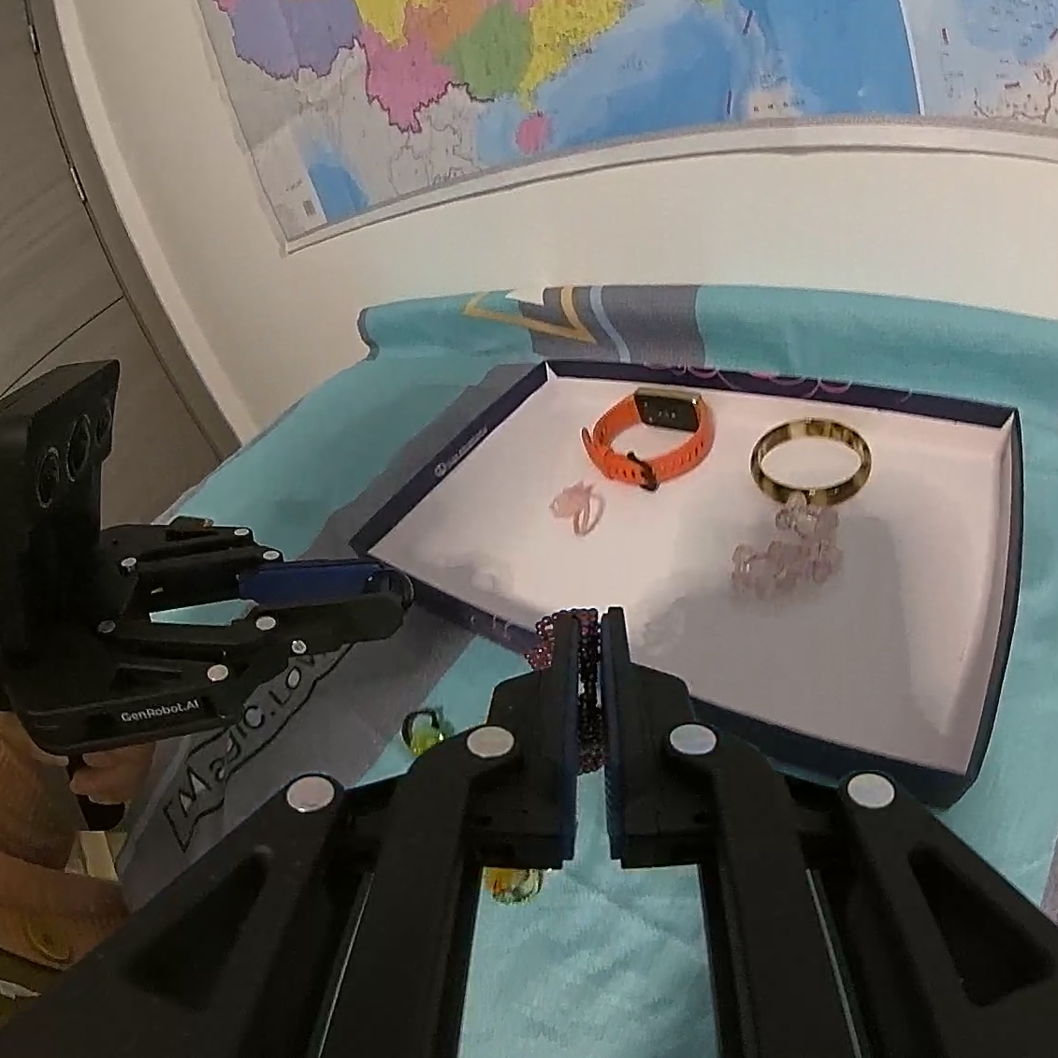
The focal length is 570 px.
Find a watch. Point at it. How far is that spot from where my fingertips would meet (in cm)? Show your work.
Where the fingertips would meet: pixel (588, 647), depth ≈ 12.9 cm
Watch: pixel (660, 410), depth ≈ 32.8 cm
Forward = object depth - fingertip depth = 32.8 - 12.9 = 19.9 cm
Right of the fingertips ≈ 4.3 cm
Down from the fingertips ≈ -8.2 cm
Straight-line distance = √(forward² + right² + down²) = √(19.9² + 4.3² + (-8.2)²) = 21.9 cm
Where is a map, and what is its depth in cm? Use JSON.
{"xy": [421, 17], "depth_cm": 33.7}
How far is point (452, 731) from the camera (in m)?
0.221
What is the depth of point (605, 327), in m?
0.438
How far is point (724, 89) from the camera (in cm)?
28.1
